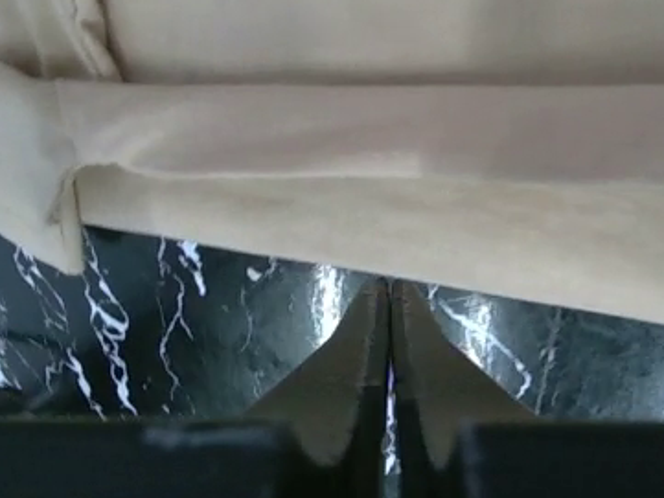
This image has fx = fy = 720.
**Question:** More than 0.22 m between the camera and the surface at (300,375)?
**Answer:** No.

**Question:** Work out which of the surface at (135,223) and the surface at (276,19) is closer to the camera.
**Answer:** Of the surface at (276,19) and the surface at (135,223), the one nearer the lens is the surface at (276,19).

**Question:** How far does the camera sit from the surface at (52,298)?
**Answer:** From the lens, the surface at (52,298) is about 0.375 m away.

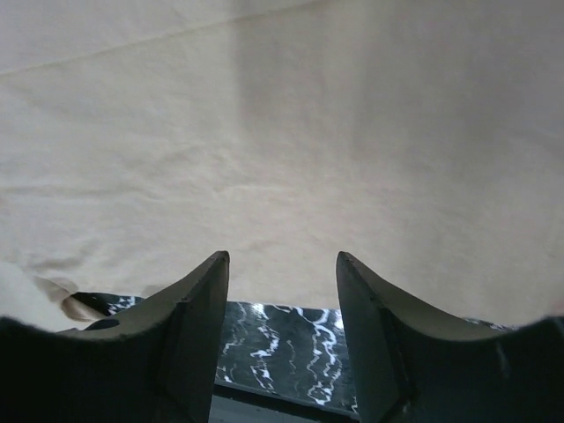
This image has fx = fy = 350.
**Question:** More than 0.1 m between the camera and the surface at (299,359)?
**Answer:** Yes.

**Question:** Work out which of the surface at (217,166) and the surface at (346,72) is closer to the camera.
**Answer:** Of the surface at (346,72) and the surface at (217,166), the one nearer the lens is the surface at (346,72).

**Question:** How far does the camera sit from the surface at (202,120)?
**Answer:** From the lens, the surface at (202,120) is about 0.193 m away.

